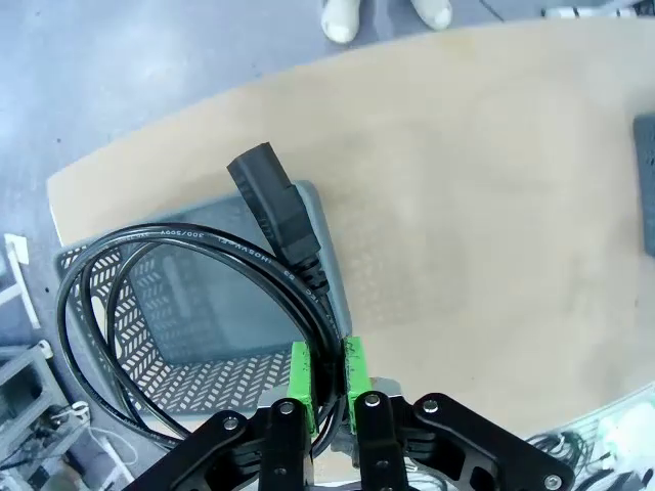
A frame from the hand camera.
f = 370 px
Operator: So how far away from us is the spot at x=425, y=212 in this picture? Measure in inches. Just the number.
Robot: 16.2
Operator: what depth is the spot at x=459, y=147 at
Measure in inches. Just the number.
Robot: 15.2
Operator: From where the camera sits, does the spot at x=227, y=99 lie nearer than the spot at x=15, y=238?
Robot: Yes.
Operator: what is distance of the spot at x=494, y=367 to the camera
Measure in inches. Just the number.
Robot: 18.0
